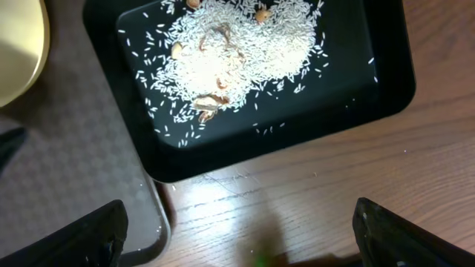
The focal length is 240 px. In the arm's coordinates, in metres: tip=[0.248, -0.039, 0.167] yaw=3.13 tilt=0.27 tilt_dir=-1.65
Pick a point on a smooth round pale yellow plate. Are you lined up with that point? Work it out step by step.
Smooth round pale yellow plate: at (24, 15)
Where the gripper would land: (233, 137)
Error right in the picture: about -0.208 m
Error up in the picture: about 0.125 m
Picture right, in the arm's axes = (cos(yaw), sin(yaw)) = (cos(3.13), sin(3.13)) = (-1.000, 0.012)
Picture up, in the arm's axes = (-sin(yaw), cos(yaw)) = (-0.012, -1.000)
Move = error right * picture right + error up * picture up = -0.208 * (-1.000, 0.012) + 0.125 * (-0.012, -1.000) = (0.206, -0.127) m
Goal = tip + move = (0.248, -0.039) + (0.206, -0.127) = (0.454, -0.166) m
Length of the move = sqrt(0.206^2 + (-0.127)^2) = 0.242 m
Lined up (within 0.02 m)? 0.242 >= 0.02, so no
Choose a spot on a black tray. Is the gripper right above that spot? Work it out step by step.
Black tray: at (345, 100)
Where the gripper would land: (233, 137)
Error right in the picture: about 0.123 m
Error up in the picture: about 0.041 m
Picture right, in the arm's axes = (cos(yaw), sin(yaw)) = (cos(3.13), sin(3.13)) = (-1.000, 0.012)
Picture up, in the arm's axes = (-sin(yaw), cos(yaw)) = (-0.012, -1.000)
Move = error right * picture right + error up * picture up = 0.123 * (-1.000, 0.012) + 0.041 * (-0.012, -1.000) = (-0.123, -0.040) m
Goal = tip + move = (0.248, -0.039) + (-0.123, -0.040) = (0.125, -0.079) m
Length of the move = sqrt((-0.123)^2 + (-0.040)^2) = 0.129 m
Lined up (within 0.02 m)? 0.129 >= 0.02, so no
